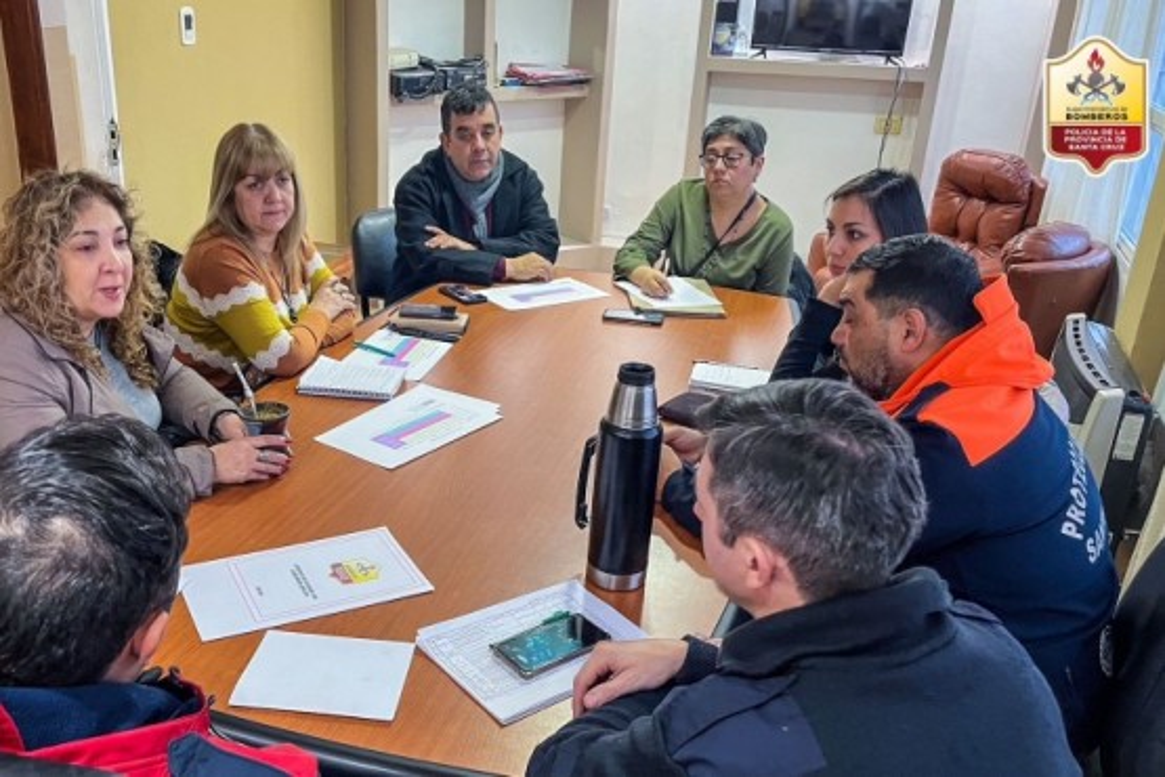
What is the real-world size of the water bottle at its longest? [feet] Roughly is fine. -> 1 foot.
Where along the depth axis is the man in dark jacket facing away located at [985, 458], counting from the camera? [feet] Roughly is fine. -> 6 feet.
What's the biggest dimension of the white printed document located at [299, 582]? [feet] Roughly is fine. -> 1 foot.
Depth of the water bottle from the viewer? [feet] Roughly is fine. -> 6 feet.
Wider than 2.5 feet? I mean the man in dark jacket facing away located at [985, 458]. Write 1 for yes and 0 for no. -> 0
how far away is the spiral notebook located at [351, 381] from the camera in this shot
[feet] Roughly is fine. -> 8 feet.
